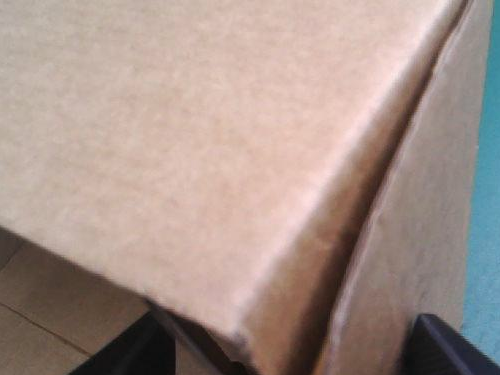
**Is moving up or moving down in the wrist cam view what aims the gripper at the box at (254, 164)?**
up

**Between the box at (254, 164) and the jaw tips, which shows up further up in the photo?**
the box at (254, 164)

